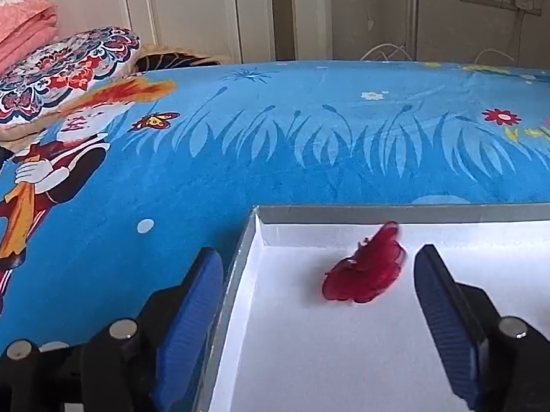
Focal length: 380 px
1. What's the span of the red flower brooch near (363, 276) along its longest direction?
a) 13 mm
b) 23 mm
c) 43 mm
c) 43 mm
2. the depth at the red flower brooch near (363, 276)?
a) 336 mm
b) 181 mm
b) 181 mm
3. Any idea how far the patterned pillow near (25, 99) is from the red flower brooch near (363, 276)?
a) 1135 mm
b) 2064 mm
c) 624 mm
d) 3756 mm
c) 624 mm
